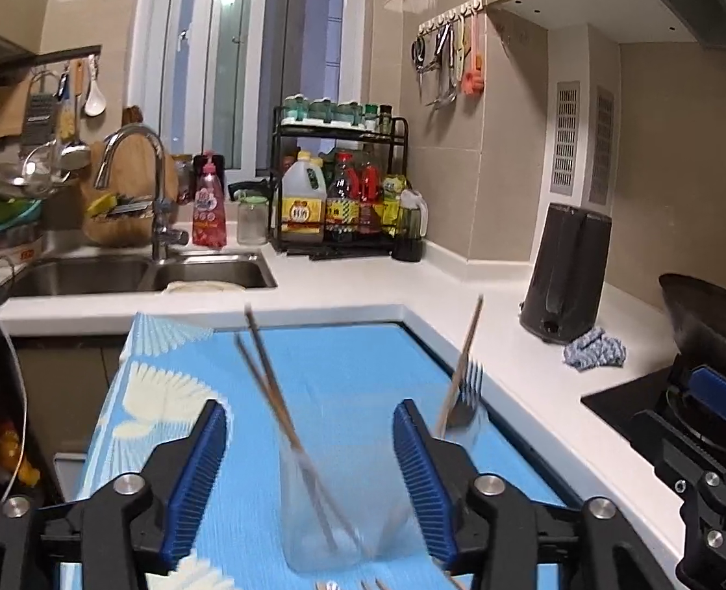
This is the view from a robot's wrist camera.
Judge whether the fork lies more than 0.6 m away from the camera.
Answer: No
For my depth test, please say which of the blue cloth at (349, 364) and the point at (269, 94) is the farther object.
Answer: The point at (269, 94)
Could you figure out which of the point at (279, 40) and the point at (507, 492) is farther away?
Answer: The point at (279, 40)
